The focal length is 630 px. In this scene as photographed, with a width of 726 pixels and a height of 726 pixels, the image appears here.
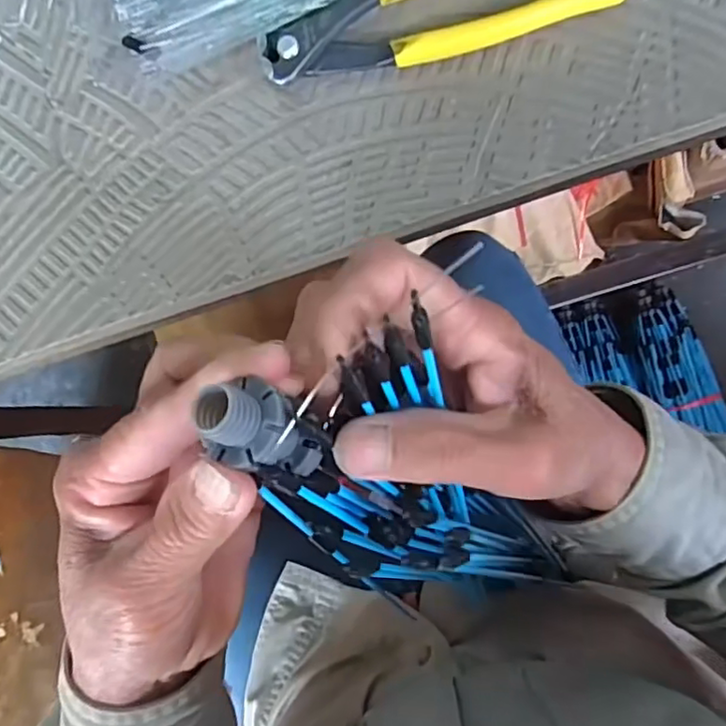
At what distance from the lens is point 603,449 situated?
21.0 centimetres

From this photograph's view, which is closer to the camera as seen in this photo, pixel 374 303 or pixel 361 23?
pixel 374 303

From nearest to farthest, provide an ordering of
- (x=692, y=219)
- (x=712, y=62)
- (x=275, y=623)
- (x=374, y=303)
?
(x=374, y=303) < (x=712, y=62) < (x=275, y=623) < (x=692, y=219)

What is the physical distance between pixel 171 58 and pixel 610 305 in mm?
741

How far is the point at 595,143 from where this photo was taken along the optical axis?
29.3 centimetres

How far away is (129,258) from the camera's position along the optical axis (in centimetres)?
32.1

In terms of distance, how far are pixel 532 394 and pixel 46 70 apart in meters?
0.310

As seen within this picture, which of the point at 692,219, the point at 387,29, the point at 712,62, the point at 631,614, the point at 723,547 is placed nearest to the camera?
the point at 723,547

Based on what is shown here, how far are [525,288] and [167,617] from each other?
0.408 meters

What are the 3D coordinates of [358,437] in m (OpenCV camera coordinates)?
(-0.001, 0.021, 0.173)

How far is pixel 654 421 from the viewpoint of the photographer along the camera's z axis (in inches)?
9.32

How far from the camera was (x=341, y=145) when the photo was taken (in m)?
0.311

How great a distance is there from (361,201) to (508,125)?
3.02 inches

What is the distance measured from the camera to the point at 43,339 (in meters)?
0.326

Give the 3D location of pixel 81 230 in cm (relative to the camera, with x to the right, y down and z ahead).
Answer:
(-14.5, -6.8, 32.5)

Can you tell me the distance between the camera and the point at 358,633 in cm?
40.6

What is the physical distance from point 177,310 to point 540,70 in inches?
8.18

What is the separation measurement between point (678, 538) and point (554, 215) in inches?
26.99

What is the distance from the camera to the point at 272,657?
1.552ft

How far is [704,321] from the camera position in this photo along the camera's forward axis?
0.982m

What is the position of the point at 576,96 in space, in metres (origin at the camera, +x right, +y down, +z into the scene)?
(0.098, -0.122, 0.296)

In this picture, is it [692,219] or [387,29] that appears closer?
[387,29]

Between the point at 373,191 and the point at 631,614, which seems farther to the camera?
the point at 631,614
